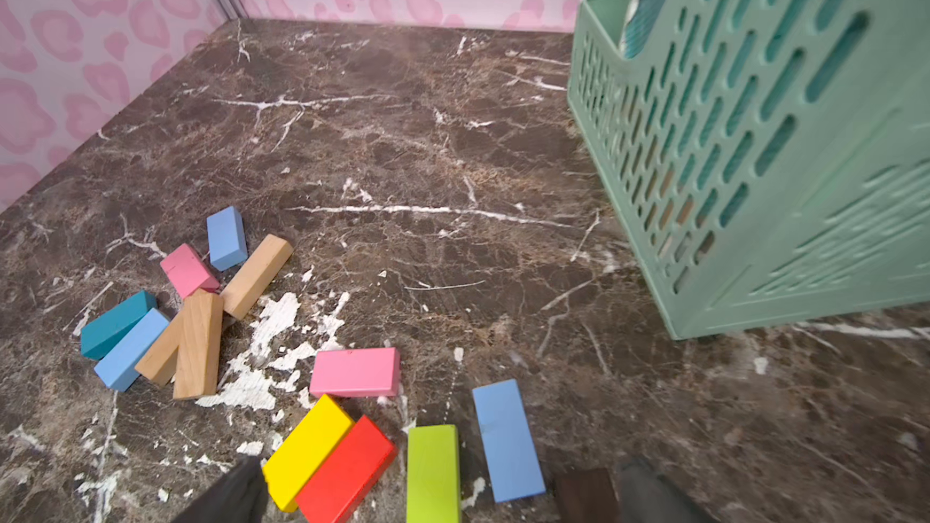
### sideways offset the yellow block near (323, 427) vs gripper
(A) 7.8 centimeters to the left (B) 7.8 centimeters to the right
(A) 7.8 centimeters to the left

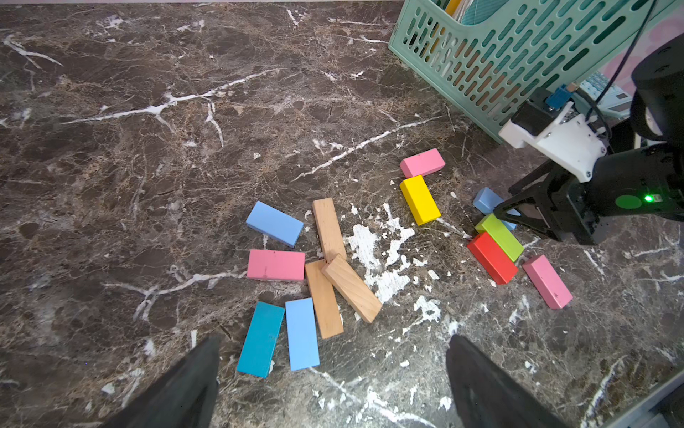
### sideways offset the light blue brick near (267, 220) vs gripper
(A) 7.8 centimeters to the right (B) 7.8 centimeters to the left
(B) 7.8 centimeters to the left

